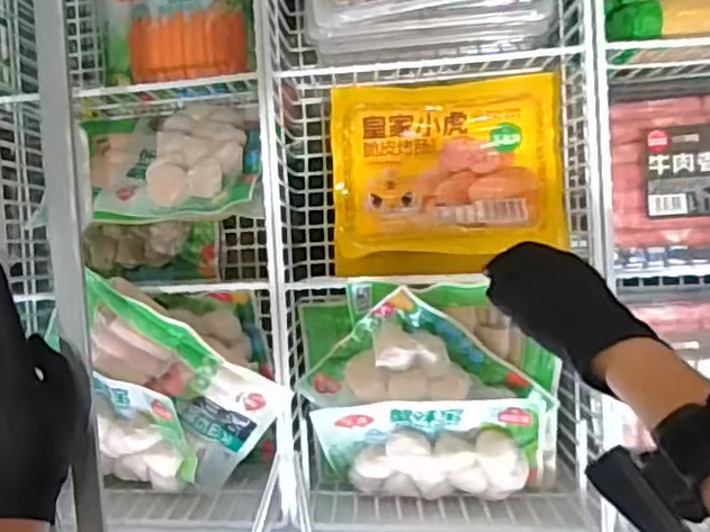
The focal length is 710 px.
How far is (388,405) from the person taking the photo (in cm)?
63.6

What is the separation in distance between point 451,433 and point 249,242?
1.003ft

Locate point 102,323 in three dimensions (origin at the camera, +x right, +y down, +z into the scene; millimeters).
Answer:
(-237, 54, 637)

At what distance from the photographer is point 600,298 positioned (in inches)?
20.43

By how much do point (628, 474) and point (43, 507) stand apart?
1.171ft

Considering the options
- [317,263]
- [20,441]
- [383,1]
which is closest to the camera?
[20,441]

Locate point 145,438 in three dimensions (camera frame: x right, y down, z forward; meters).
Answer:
(-0.196, 0.161, 0.642)

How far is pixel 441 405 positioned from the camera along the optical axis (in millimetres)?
628

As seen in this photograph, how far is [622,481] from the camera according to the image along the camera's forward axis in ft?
1.425

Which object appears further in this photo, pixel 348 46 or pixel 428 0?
pixel 348 46

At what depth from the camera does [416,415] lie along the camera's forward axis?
63.3 centimetres

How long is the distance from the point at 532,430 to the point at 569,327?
13.6cm

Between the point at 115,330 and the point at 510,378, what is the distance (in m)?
0.361

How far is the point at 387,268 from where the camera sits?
2.272ft

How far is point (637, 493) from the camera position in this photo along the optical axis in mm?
430

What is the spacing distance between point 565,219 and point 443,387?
198 mm

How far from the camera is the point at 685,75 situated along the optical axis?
0.739 metres

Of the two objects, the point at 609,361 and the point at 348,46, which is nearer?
the point at 609,361

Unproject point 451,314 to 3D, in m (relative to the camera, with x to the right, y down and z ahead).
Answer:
(0.084, 0.043, 0.653)

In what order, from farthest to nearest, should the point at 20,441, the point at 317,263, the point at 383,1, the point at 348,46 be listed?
the point at 317,263, the point at 348,46, the point at 383,1, the point at 20,441

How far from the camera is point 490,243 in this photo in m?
0.688

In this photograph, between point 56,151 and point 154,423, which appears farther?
point 154,423

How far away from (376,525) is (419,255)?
0.249 metres
